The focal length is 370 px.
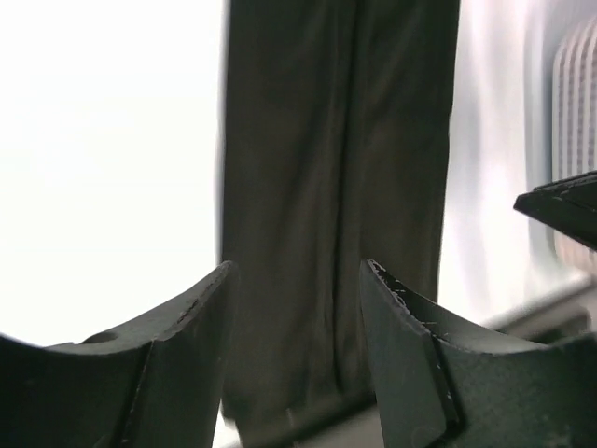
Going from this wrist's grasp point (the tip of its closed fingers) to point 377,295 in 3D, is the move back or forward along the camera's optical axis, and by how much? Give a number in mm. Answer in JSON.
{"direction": "back", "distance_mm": 27}

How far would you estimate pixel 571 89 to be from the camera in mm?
410

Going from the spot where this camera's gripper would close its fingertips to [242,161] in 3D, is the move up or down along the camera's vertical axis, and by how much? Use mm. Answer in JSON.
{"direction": "up", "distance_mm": 65}

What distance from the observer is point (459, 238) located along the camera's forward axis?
1.317 ft

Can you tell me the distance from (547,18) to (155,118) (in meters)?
0.436

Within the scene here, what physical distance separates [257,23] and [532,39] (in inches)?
12.78

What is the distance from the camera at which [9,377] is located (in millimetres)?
39

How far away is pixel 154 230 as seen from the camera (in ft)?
0.854

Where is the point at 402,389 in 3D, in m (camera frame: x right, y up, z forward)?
(0.025, -0.042, 0.092)

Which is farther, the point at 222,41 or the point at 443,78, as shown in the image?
the point at 443,78

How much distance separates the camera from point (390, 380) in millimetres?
104

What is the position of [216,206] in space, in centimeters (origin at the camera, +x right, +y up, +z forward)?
(-6.5, 1.3, 27.7)

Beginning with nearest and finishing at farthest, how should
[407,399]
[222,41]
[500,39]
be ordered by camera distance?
[407,399], [222,41], [500,39]

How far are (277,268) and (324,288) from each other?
50mm

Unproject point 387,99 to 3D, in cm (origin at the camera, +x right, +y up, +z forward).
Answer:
(7.4, 10.8, 31.9)

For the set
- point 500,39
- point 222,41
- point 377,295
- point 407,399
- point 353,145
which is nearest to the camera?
point 407,399

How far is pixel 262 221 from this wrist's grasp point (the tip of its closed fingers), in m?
0.148

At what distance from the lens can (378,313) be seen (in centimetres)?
12.1

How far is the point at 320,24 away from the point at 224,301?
24.2 centimetres

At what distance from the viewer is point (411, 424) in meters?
0.085

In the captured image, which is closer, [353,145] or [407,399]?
[407,399]

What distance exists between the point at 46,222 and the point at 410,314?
23.6 cm

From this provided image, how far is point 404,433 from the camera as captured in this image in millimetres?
91

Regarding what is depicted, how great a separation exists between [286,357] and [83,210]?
19.9 cm

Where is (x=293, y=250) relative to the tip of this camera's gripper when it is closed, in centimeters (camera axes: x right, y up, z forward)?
(-0.6, -0.5, 16.0)

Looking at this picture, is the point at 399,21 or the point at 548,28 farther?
the point at 548,28

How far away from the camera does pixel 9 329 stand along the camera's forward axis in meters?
0.230
